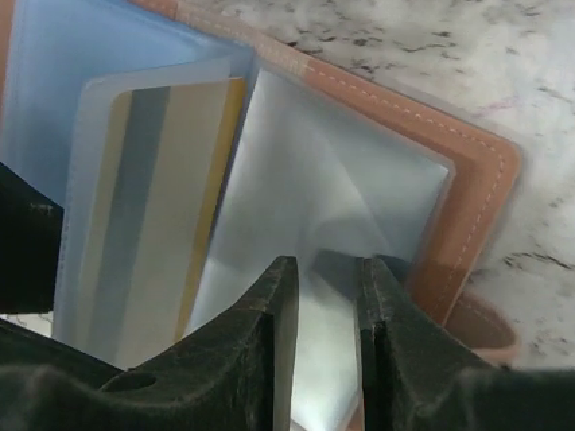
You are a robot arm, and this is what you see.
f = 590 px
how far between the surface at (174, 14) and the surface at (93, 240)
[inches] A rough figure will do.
It's about 3 inches.
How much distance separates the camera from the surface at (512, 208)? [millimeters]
Maybe 138 millimeters.
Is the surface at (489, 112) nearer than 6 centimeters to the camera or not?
no
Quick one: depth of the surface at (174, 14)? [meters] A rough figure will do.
It's about 0.17 meters away.
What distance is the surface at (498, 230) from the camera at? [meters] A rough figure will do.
Around 0.14 meters.
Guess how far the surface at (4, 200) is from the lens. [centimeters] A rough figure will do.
I'd say 13 centimeters.
